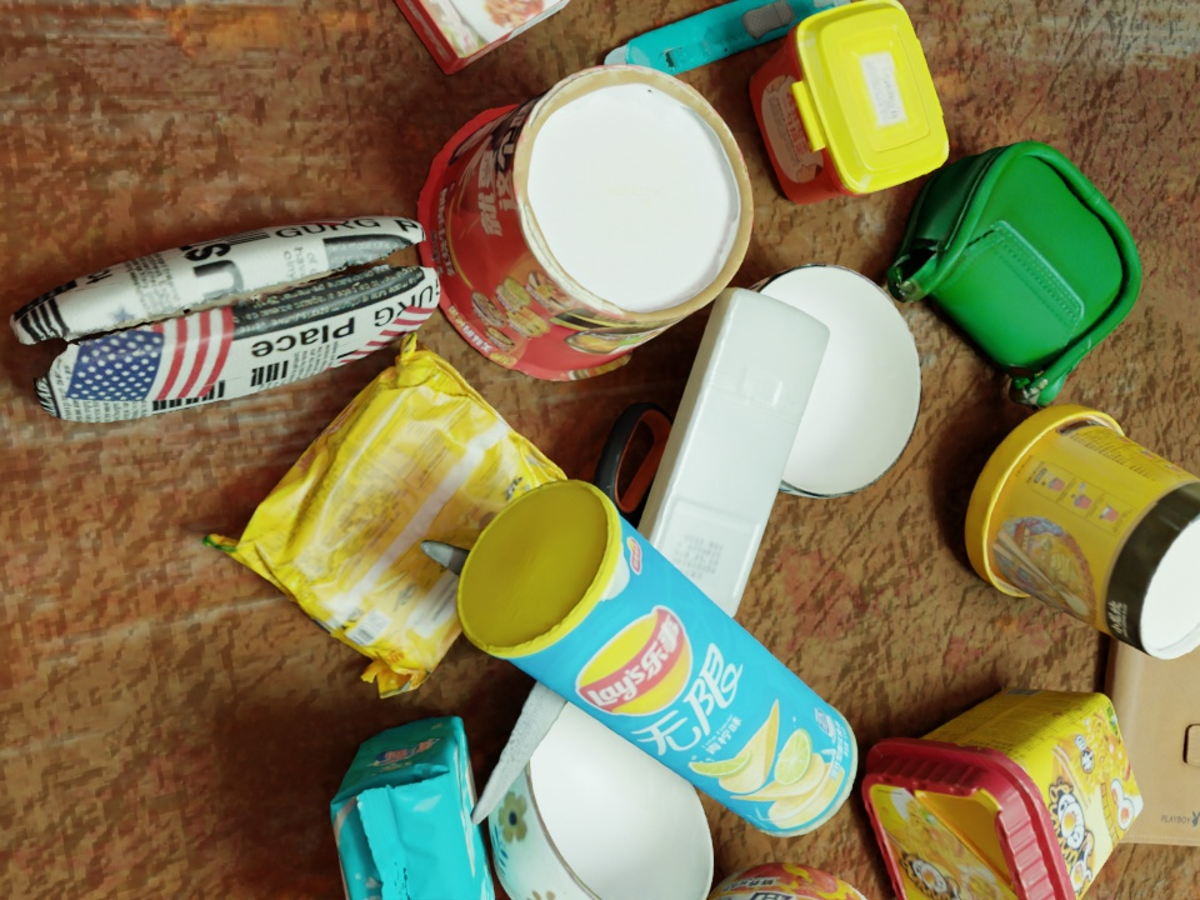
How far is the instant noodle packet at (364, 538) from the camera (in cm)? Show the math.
Edges: (493, 406), (308, 616)
True size ≈ 12.4 cm
Size in pixels = √((493 − 308)² + (616 − 406)²) = 280 px
Focal length ≈ 1150 px
Depth = focal length × true size / size in pixels = 1150 × 12.4 / 280 = 50.9 cm
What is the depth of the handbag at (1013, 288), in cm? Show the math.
Edges: (930, 177), (1111, 333)
True size ≈ 13.8 cm
Size in pixels = √((1111 − 930)² + (333 − 177)²) = 239 px
Depth = focal length × true size / size in pixels = 1150 × 13.8 / 239 = 66.4 cm
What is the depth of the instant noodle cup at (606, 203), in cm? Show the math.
Edges: (417, 217), (754, 219)
True size ≈ 15.2 cm
Size in pixels = √((754 − 417)² + (219 − 217)²) = 337 px
Depth = focal length × true size / size in pixels = 1150 × 15.2 / 337 = 51.9 cm
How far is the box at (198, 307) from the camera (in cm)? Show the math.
Edges: (35, 386), (439, 282)
True size ≈ 17.2 cm
Size in pixels = √((439 − 35)² + (386 − 282)²) = 417 px
Depth = focal length × true size / size in pixels = 1150 × 17.2 / 417 = 47.4 cm
